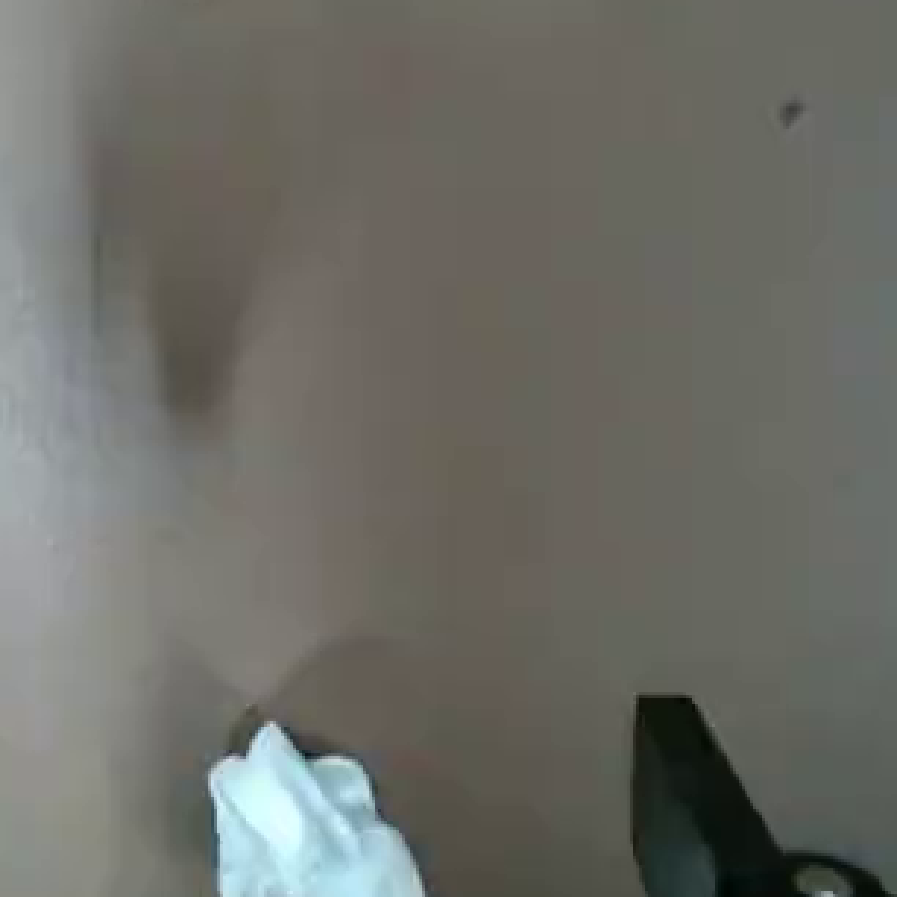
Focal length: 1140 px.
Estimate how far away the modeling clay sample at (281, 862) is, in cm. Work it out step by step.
Physical span ≈ 3.3 cm
Edge pixels: (218, 894), (378, 814)
Apparent span = √((378 − 218)² + (894 − 814)²) = 179 px
Distance from the camera = focal length × physical span / apparent span = 1140 × 3.3 / 179 = 21.0 cm
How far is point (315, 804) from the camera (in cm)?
20.8
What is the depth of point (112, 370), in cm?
19.7
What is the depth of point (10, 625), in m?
0.209
